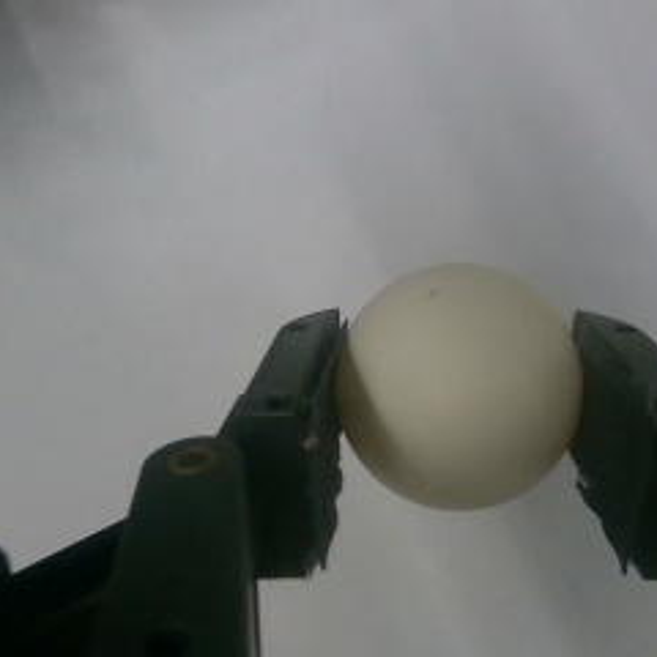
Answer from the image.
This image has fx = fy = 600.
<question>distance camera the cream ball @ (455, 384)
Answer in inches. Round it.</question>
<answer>3</answer>
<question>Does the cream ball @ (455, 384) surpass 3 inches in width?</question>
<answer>nope</answer>
